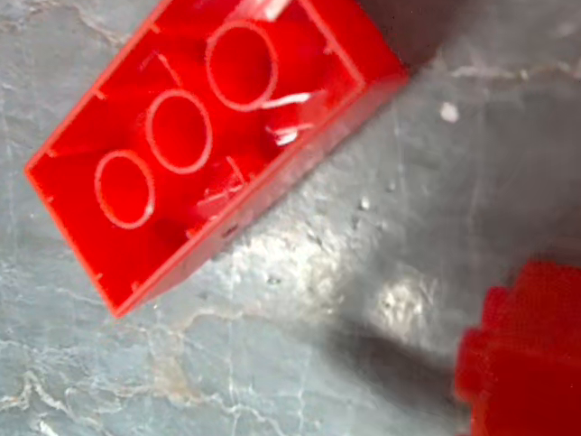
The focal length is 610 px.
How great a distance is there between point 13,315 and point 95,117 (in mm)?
78

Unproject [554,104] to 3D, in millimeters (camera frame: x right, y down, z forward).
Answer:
(43, -17, 92)

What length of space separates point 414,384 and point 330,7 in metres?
0.07

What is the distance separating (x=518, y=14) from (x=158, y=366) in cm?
10.7

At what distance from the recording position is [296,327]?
128mm

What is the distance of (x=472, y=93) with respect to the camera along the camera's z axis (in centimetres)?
9.8

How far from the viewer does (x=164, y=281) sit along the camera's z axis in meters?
0.12

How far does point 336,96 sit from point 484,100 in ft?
0.08

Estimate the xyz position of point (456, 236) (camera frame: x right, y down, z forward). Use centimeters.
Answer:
(3.0, 0.3, 10.6)

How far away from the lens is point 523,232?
0.328 ft

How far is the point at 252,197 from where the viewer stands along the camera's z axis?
0.10m

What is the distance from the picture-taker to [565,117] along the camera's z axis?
0.09 m

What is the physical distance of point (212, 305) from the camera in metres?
0.14

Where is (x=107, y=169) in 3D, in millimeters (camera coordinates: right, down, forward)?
(-31, -9, 113)

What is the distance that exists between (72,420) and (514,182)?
0.413 ft

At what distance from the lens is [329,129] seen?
9.0 centimetres

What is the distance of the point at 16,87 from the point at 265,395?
0.09m

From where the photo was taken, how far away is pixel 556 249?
0.10 metres
